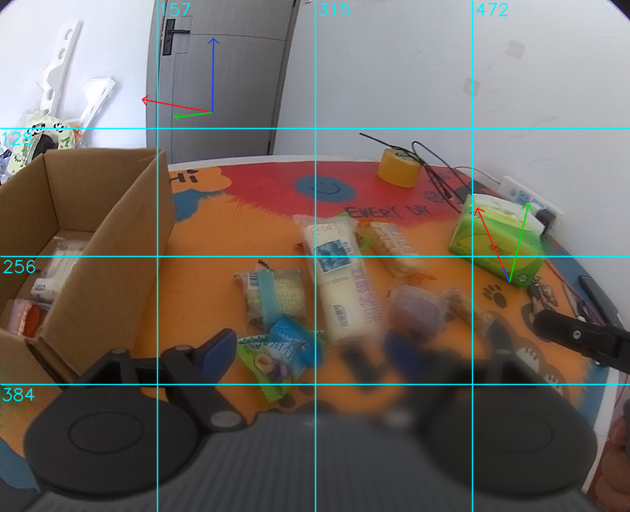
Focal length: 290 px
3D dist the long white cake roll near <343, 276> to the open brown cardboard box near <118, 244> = 16.8 cm
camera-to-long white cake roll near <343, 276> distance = 23.6 cm
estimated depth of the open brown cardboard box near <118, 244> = 15.0 cm
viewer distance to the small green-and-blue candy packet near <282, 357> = 18.2 cm
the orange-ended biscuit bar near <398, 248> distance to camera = 30.7 cm
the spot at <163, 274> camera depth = 24.9 cm
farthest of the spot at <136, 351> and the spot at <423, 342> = the spot at <423, 342>
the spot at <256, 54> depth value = 146.9 cm
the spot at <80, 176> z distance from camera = 21.6 cm
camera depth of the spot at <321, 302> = 23.9 cm
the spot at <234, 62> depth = 144.6 cm
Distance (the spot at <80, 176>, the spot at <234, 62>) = 169.9 cm
